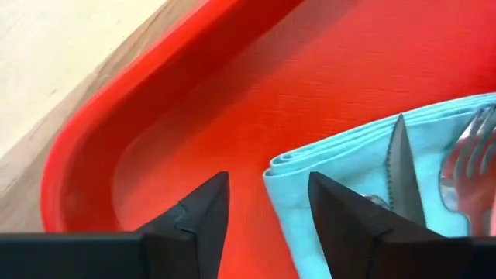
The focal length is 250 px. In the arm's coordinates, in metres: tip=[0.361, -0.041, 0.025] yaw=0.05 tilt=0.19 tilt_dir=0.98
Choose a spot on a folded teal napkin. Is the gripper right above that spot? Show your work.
Folded teal napkin: at (340, 162)
Going straight down, the gripper lands at: (263, 167)
Offset right in the picture: about 0.036 m
Offset up in the picture: about 0.006 m
Picture right, in the arm's axes = (cos(yaw), sin(yaw)) = (cos(0.05), sin(0.05)) = (0.999, 0.050)
Picture up, in the arm's axes = (-sin(yaw), cos(yaw)) = (-0.050, 0.999)
Move = offset right * picture right + offset up * picture up = 0.036 * (0.999, 0.050) + 0.006 * (-0.050, 0.999) = (0.036, 0.008) m
Goal = tip + move = (0.361, -0.041) + (0.036, 0.008) = (0.397, -0.033) m
Distance to move = sqrt(0.036^2 + 0.008^2) = 0.037 m
Lined up (within 0.02 m)? 0.037 >= 0.02, so no
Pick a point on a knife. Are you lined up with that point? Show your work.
Knife: at (400, 167)
Going straight down, the gripper lands at: (263, 167)
Offset right in the picture: about 0.068 m
Offset up in the picture: about 0.003 m
Picture right, in the arm's axes = (cos(yaw), sin(yaw)) = (cos(0.05), sin(0.05)) = (0.999, 0.050)
Picture up, in the arm's axes = (-sin(yaw), cos(yaw)) = (-0.050, 0.999)
Move = offset right * picture right + offset up * picture up = 0.068 * (0.999, 0.050) + 0.003 * (-0.050, 0.999) = (0.068, 0.006) m
Goal = tip + move = (0.361, -0.041) + (0.068, 0.006) = (0.429, -0.035) m
Distance to move = sqrt(0.068^2 + 0.006^2) = 0.068 m
Lined up (within 0.02 m)? 0.068 >= 0.02, so no
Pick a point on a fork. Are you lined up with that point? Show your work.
Fork: at (465, 155)
Going straight down, the gripper lands at: (263, 167)
Offset right in the picture: about 0.101 m
Offset up in the picture: about 0.008 m
Picture right, in the arm's axes = (cos(yaw), sin(yaw)) = (cos(0.05), sin(0.05)) = (0.999, 0.050)
Picture up, in the arm's axes = (-sin(yaw), cos(yaw)) = (-0.050, 0.999)
Move = offset right * picture right + offset up * picture up = 0.101 * (0.999, 0.050) + 0.008 * (-0.050, 0.999) = (0.100, 0.013) m
Goal = tip + move = (0.361, -0.041) + (0.100, 0.013) = (0.461, -0.028) m
Distance to move = sqrt(0.100^2 + 0.013^2) = 0.101 m
Lined up (within 0.02 m)? 0.101 >= 0.02, so no
